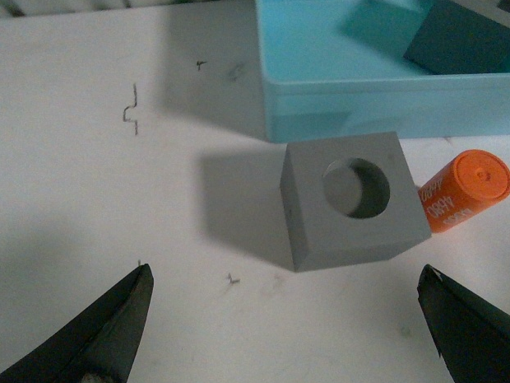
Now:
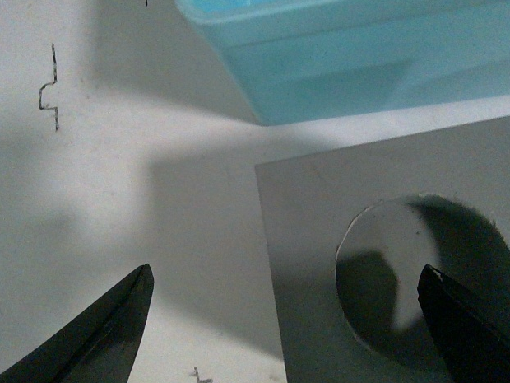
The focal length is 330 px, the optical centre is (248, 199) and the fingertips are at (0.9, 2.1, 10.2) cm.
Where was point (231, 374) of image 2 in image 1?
[251, 276]
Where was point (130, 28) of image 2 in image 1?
[187, 81]
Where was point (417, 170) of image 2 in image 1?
[352, 148]
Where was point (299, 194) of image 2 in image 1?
[307, 153]
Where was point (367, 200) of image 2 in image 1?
[334, 157]
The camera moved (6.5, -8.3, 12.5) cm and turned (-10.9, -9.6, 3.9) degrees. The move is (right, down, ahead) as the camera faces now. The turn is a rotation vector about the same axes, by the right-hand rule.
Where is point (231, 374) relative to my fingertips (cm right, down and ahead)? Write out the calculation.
Same point in image 1: (251, 276)
Lens distortion: small
With the camera's turn undone = (251, 276) rotated by (10.9, 9.6, -3.9) degrees = (309, 210)
Parallax in y = 210 - 374 = -164 px
Pixels from centre = 210 - 199 = 11 px
Depth = (focal length * move down - pixels from centre * move ahead) / parallax = (330 * (-8.3) - 11 * 12.5) / (-164) = (-2739 - 137.5) / (-164) = -2876.5 / (-164) = 17.5 cm
Right of the camera = (x - centre x) * depth / focal length = (231 - 248) * 17.5 / 330 = -0.9 cm
Down from the camera = (y - centre y) * depth / focal length = (374 - 199) * 17.5 / 330 = 9.3 cm
Offset = (right, down, depth) - fingertips = (-0.9, 9.3, 17.5) - (0.9, 2.1, 10.2) = (-1.8, 7.2, 7.3) cm
Would closing now pinch that exact spot? no
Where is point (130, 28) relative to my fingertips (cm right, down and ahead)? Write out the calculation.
Same point in image 1: (187, 81)
Lens distortion: small
With the camera's turn undone = (187, 81) rotated by (10.9, 9.6, -3.9) degrees = (230, 10)
Parallax in x = 230 - 130 = 100 px
Pixels from centre = 230 - 248 = -18 px
Depth = (focal length * move right - pixels from centre * move ahead) / parallax = (330 * 6.5 - (-18) * 12.5) / 100 = (2145 - (-225)) / 100 = 2370 / 100 = 23.7 cm
Right of the camera ≈ -8.6 cm
Down from the camera ≈ -12.5 cm
Offset = (right, down, depth) - fingertips = (-8.6, -12.5, 23.7) - (0.9, 2.1, 10.2) = (-9.5, -14.6, 13.5) cm
Would closing now pinch that exact spot? no
